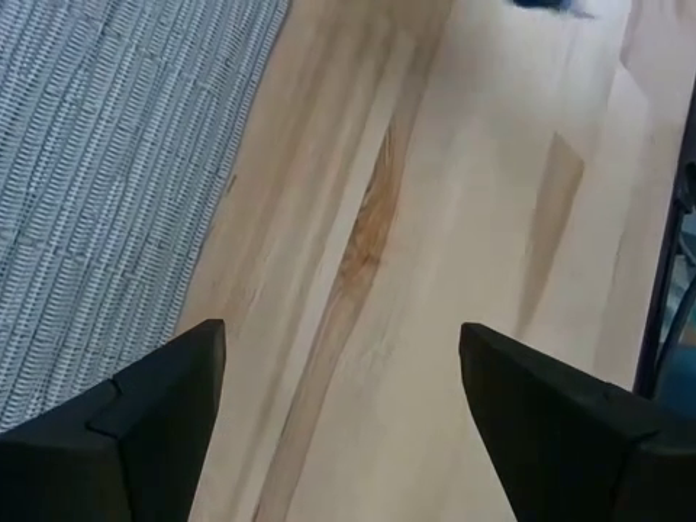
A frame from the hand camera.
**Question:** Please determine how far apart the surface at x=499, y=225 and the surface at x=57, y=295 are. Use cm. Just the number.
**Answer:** 17.2

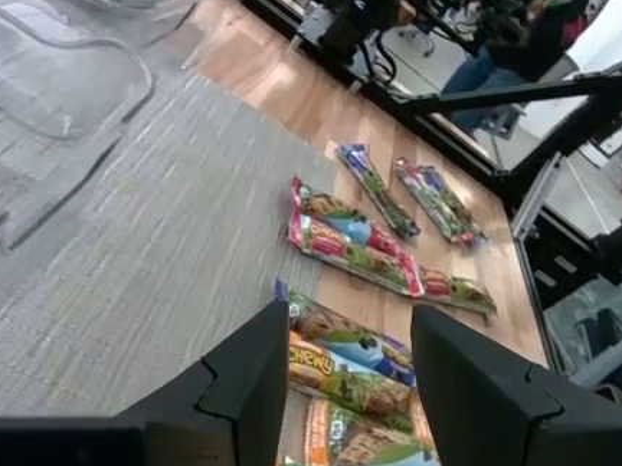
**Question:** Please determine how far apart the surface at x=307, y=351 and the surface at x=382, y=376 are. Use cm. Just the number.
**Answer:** 6.1

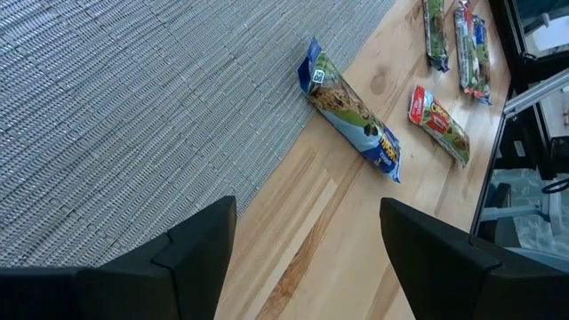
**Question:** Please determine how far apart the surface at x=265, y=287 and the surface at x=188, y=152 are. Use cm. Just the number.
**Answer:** 9.1

